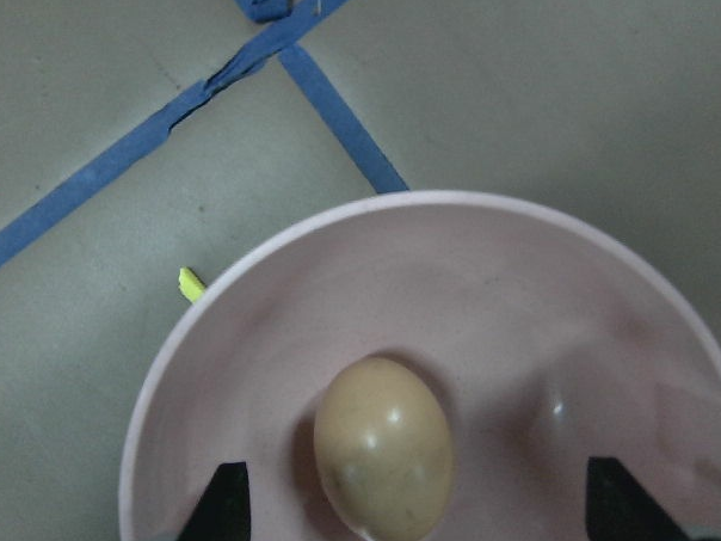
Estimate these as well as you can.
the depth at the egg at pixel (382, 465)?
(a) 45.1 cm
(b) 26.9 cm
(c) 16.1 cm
(c) 16.1 cm
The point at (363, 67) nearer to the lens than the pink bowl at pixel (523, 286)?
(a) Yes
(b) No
(b) No
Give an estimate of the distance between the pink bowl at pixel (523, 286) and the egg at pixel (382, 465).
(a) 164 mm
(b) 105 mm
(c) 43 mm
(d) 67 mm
(d) 67 mm
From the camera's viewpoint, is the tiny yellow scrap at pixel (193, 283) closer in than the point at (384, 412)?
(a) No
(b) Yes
(a) No
